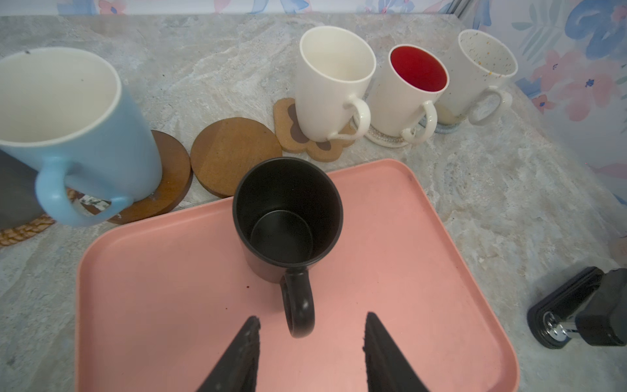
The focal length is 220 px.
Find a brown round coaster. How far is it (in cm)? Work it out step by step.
Location: (236, 143)
Edges: (198, 178), (264, 125)
Size in the image = sqrt((264 - 198)^2 + (178 - 125)^2) = 85 px
True size: about 10.6 cm
Depth = focal length * true size / size in the image = 220 * 10.6 / 85 = 27.4 cm
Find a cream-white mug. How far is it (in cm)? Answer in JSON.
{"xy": [336, 66], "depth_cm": 27.2}
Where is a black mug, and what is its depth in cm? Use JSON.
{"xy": [288, 215], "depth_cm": 25.3}
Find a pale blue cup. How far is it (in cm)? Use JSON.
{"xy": [96, 125], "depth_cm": 14.1}
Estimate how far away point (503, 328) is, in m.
0.255
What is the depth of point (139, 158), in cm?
18.9
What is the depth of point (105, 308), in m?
0.195
